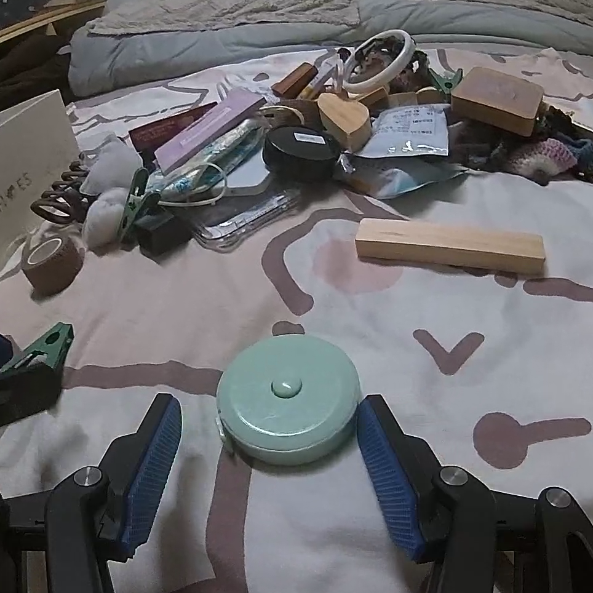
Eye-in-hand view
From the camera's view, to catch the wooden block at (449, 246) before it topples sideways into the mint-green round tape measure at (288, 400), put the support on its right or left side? Left
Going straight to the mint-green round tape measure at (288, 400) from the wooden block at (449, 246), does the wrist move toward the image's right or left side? Left
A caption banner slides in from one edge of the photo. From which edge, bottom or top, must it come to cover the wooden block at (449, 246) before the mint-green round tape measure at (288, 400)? Top
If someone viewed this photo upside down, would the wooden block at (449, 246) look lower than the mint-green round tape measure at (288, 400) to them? Yes
